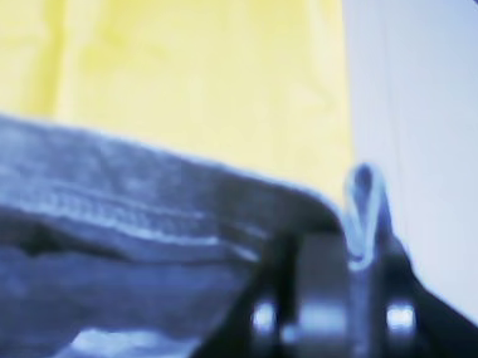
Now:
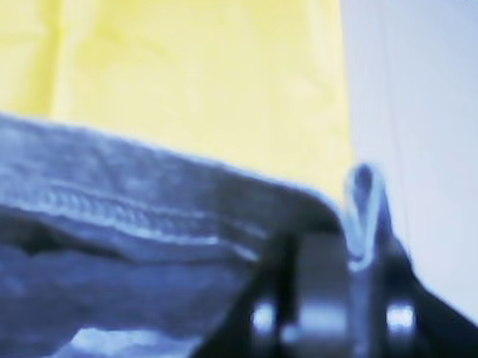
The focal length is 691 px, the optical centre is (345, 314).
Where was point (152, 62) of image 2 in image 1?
[155, 66]
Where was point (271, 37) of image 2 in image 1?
[273, 43]
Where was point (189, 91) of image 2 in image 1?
[191, 95]
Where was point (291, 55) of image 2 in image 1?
[293, 62]
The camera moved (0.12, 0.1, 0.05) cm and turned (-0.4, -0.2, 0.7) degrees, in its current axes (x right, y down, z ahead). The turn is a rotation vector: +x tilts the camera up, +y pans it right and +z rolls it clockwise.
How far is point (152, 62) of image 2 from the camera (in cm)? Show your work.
Same point in image 1: (155, 66)
Lens distortion: small
With the camera's turn undone = (155, 66) rotated by (0.4, 0.2, -0.7) degrees = (154, 63)
Disparity in x = 154 − 152 = 2 px, too small to triangulate
Depth by eye ≈ 48.3 cm
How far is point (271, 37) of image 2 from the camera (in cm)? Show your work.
Same point in image 1: (273, 43)
Lens distortion: small
With the camera's turn undone = (273, 43) rotated by (0.4, 0.2, -0.7) degrees = (272, 38)
Disparity in x = 272 − 271 = 1 px, too small to triangulate
Depth by eye ≈ 54.1 cm
